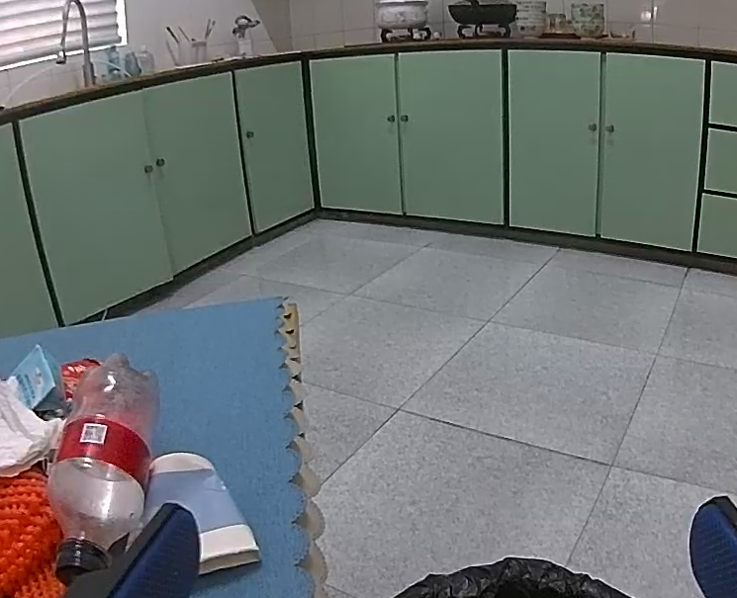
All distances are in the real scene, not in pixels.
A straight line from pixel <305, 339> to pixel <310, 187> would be 1.188 m long.
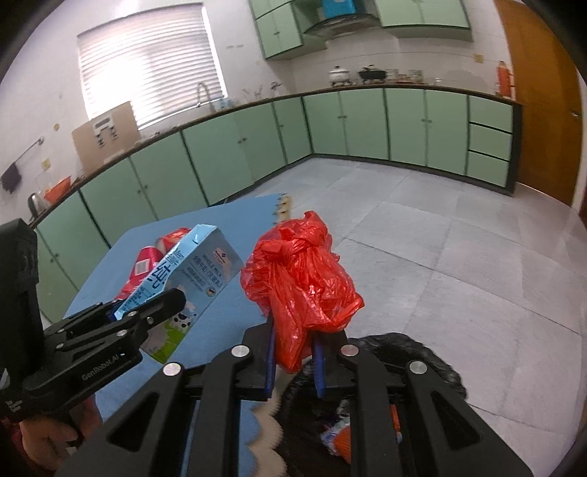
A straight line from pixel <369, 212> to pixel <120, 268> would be 1.268 m long.
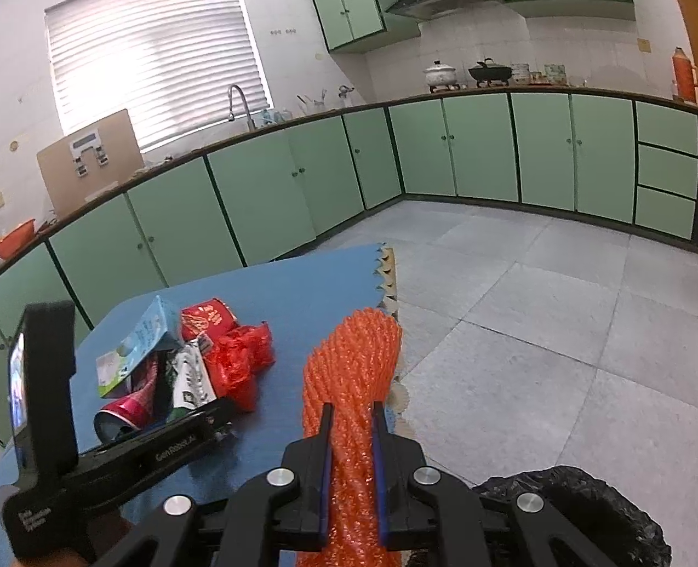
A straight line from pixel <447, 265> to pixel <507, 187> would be 0.844 m long.
